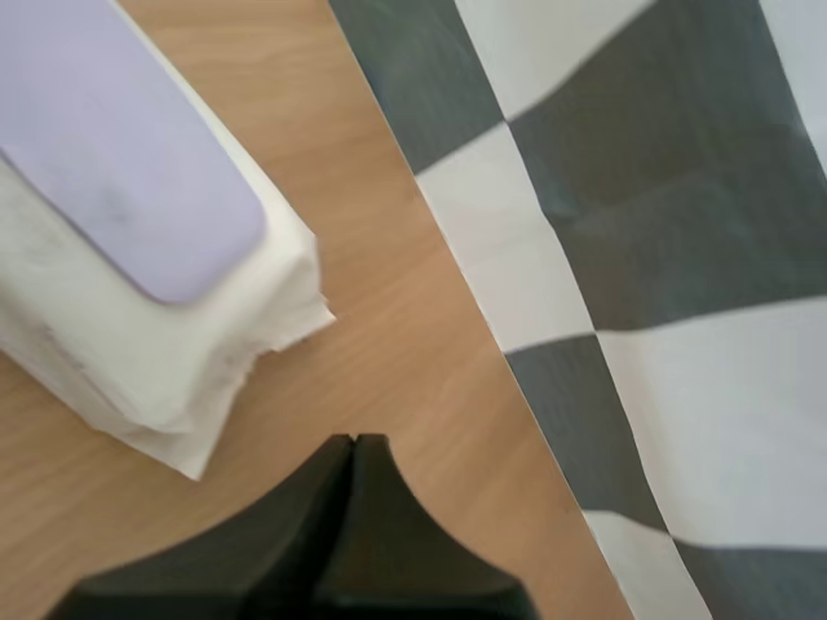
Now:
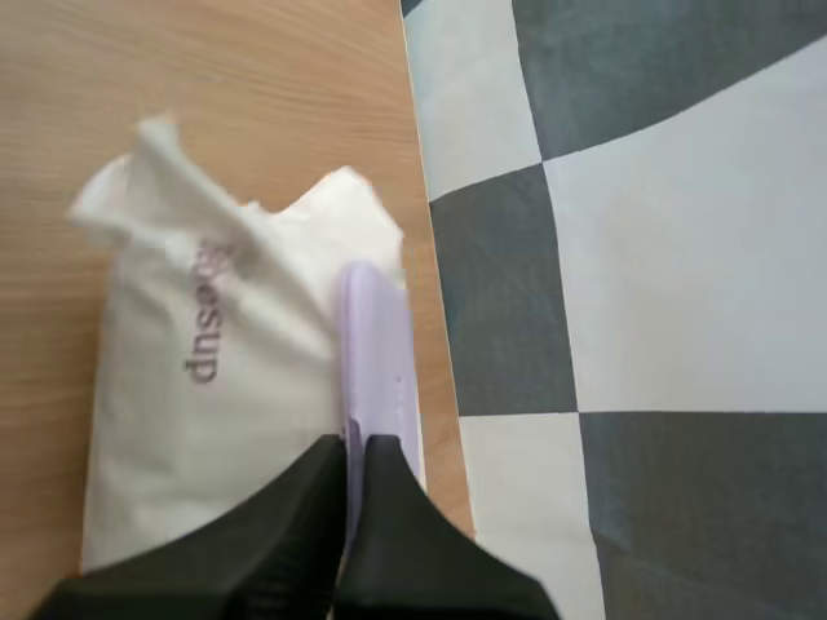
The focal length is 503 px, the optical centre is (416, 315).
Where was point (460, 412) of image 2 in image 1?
[414, 171]
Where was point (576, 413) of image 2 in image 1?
[505, 123]
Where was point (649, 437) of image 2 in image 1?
[562, 106]
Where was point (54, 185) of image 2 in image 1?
out of view
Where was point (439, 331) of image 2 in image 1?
[372, 106]
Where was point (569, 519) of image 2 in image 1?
[527, 217]
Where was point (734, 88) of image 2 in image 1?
out of view
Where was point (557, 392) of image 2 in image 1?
[484, 110]
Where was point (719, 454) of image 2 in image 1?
[612, 83]
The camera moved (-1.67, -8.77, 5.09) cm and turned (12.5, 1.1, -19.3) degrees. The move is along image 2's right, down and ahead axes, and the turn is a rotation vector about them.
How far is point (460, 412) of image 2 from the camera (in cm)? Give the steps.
In image 1: (414, 171)
Lens distortion: small
With the camera's turn undone = (414, 171) rotated by (-12.5, -1.1, 19.3) degrees = (433, 288)
Shift in y = 288 − 412 = -124 px
Pixels from centre = 288 − 315 = -27 px
Depth = (focal length × move down − pixels from centre × move ahead) ÷ shift = (503 × (-8.77) − (-27) × 5.09) ÷ (-124) = (-4411.31 − (-137.43)) ÷ (-124) = -4273.88 ÷ (-124) = 34.5 cm
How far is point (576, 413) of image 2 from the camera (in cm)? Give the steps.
In image 1: (505, 123)
Lens distortion: small
With the camera's turn undone = (505, 123) rotated by (-12.5, -1.1, 19.3) degrees = (529, 275)
Shift in y = 275 − 413 = -138 px
Pixels from centre = 275 − 315 = -40 px
Depth = (focal length × move down − pixels from centre × move ahead) ÷ shift = (503 × (-8.77) − (-40) × 5.09) ÷ (-138) = (-4411.31 − (-203.6)) ÷ (-138) = -4207.71 ÷ (-138) = 30.5 cm
